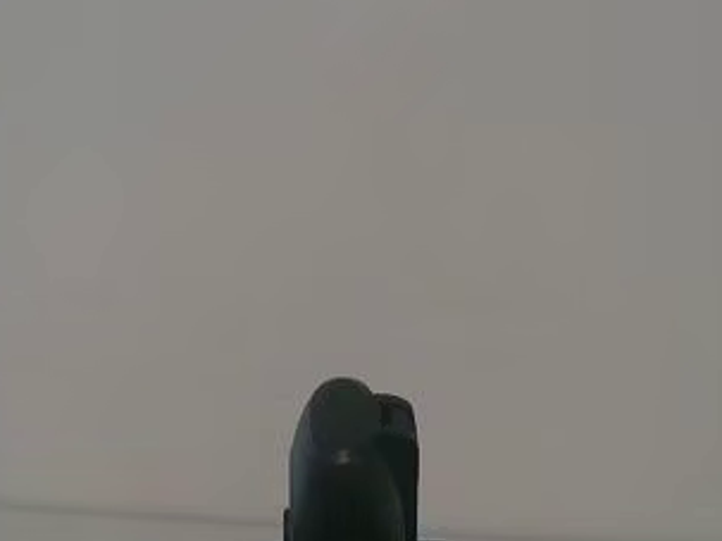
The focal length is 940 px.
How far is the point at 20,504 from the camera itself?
2.915 feet

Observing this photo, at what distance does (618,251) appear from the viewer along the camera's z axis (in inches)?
24.06

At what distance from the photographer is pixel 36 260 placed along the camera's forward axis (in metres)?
0.797

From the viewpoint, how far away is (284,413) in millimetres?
735

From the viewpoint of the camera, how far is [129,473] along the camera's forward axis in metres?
0.819

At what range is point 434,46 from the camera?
0.632m

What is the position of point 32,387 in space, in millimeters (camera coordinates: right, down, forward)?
(-301, 106, 836)

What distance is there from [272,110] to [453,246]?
16.1 centimetres

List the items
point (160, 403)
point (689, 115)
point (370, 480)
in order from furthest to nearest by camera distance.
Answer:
point (160, 403)
point (689, 115)
point (370, 480)

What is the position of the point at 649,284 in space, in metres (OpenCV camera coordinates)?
(0.183, 0.010, 0.609)

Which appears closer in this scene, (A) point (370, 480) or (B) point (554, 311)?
(A) point (370, 480)

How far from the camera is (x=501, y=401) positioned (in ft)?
2.203

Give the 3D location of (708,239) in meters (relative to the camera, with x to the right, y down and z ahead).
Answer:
(0.212, -0.018, 0.588)

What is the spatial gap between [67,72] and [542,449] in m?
0.461

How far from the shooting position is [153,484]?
81.2 centimetres

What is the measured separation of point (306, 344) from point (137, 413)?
186 mm

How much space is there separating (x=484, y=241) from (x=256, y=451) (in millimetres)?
263

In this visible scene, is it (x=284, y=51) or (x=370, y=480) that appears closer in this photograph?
(x=370, y=480)

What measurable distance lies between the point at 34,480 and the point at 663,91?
64.9 cm

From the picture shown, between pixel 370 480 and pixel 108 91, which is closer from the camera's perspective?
pixel 370 480

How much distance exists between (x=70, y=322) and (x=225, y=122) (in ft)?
0.781

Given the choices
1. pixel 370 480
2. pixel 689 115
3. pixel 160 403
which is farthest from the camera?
pixel 160 403

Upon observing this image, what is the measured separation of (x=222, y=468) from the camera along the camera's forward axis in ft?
2.544
